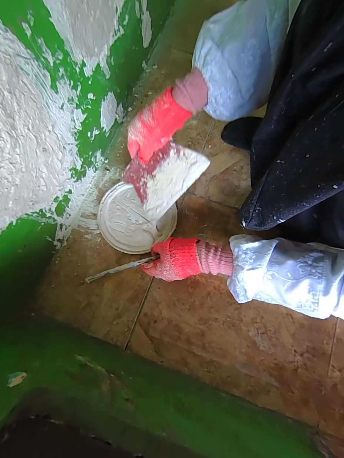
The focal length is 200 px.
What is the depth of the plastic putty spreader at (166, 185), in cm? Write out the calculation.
Endpoints: (206, 157), (148, 218)
Real size ≈ 17.1 cm
Size in pixels = √((206 - 148)² + (218 - 157)²) = 84 px
Distance from the camera = focal length × real size / size in pixels = 200 × 17.1 / 84 = 40.7 cm
